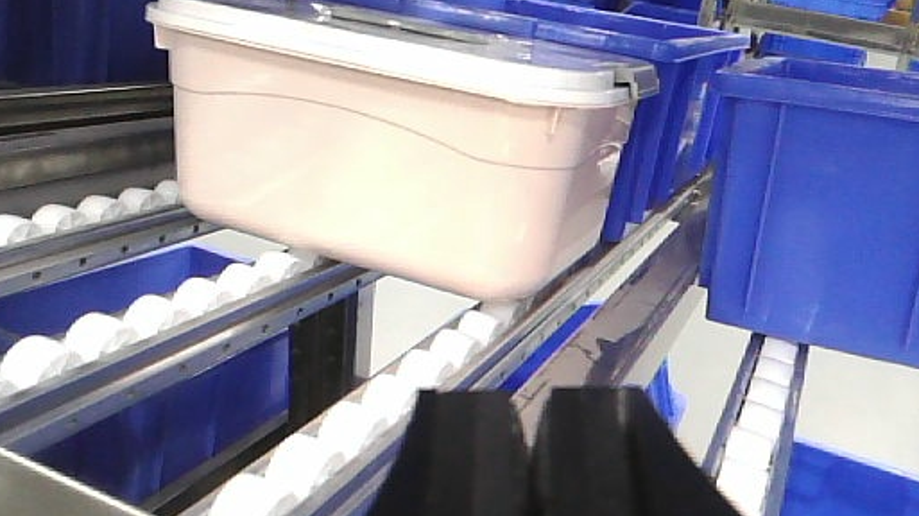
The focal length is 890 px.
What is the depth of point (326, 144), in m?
0.549
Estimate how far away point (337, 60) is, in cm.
51.1
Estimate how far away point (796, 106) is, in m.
0.529
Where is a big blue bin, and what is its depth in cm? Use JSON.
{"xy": [903, 219], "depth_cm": 52.6}
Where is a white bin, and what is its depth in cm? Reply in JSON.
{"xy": [421, 151], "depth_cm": 52.6}
